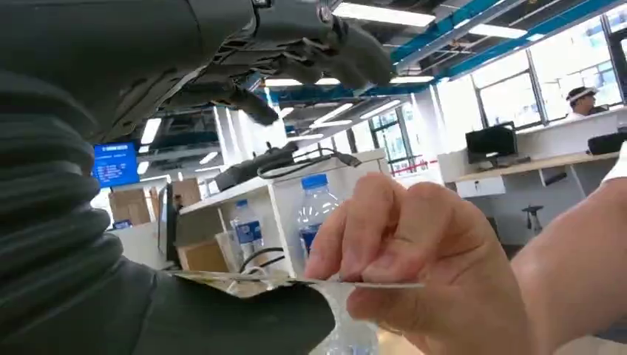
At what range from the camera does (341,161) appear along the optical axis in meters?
0.44

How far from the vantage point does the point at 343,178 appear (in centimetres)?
43.9
